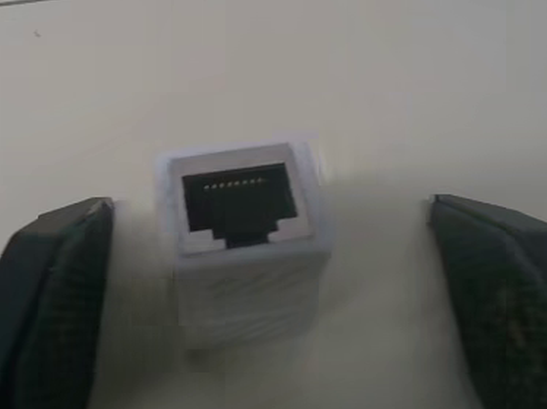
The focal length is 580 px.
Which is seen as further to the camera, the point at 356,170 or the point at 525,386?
the point at 356,170

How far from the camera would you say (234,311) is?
95mm

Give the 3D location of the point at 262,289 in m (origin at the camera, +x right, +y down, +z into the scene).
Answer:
(-0.002, 0.013, 0.089)

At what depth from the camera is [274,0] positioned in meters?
0.139

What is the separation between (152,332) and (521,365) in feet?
0.181

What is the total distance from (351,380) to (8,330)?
0.182 feet

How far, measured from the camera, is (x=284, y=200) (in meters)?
0.083

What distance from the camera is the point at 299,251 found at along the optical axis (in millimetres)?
80

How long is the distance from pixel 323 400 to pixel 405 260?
2.9 centimetres

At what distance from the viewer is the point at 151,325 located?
0.097m

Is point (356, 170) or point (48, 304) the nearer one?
point (48, 304)

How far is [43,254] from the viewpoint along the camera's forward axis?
0.240 feet

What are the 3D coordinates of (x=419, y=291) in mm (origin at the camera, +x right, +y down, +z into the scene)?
(25, 15, 103)

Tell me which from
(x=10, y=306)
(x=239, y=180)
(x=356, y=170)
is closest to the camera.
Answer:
(x=10, y=306)

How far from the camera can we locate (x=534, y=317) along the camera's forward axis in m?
0.072

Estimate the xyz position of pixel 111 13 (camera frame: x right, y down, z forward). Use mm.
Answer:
(-39, -47, 136)

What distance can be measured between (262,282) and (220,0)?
0.268 ft

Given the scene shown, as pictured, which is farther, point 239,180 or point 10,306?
point 239,180

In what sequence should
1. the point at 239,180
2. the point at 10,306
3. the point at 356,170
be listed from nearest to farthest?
the point at 10,306 < the point at 239,180 < the point at 356,170

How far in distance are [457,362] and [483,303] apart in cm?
1.6

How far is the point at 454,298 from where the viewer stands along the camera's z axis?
9.9 centimetres

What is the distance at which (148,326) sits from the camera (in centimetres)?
9.7

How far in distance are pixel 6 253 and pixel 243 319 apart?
0.133 feet
